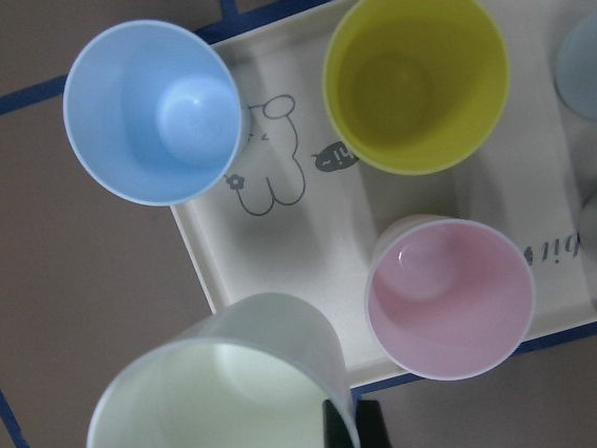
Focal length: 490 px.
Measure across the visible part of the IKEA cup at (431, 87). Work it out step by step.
Real size ≈ 7.5 cm
Endpoints: (323, 87), (507, 87)
Size in the image = 507 - 323 = 184 px
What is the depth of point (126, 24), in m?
0.20
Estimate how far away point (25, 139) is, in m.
0.29
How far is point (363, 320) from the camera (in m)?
0.31
